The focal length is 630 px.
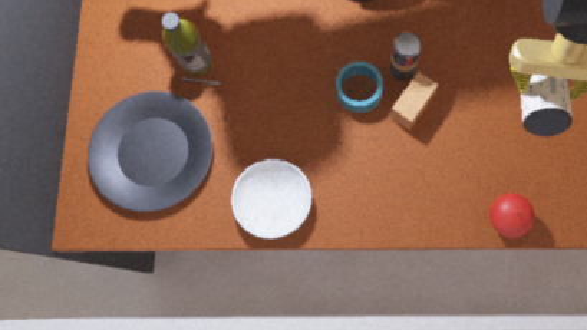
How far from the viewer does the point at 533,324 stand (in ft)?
3.24

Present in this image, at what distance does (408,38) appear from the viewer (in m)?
1.15

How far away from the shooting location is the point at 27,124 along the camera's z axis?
1176 millimetres

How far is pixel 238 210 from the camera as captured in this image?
1.22 metres

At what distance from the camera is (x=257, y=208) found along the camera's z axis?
1239mm

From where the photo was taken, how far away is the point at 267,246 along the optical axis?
48.21 inches

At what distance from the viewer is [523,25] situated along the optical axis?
1.27 meters

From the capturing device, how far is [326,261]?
1813 millimetres

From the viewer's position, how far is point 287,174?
123.7 cm
